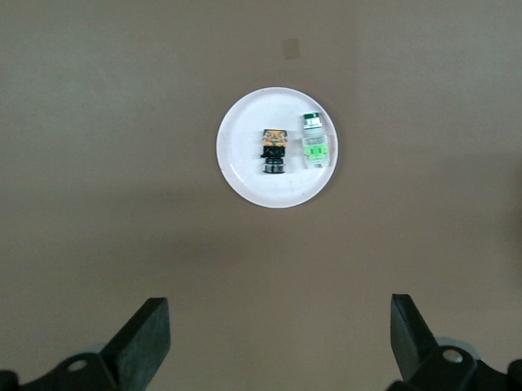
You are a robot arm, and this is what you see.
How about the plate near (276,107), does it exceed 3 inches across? yes
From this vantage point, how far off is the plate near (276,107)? 22.9 inches
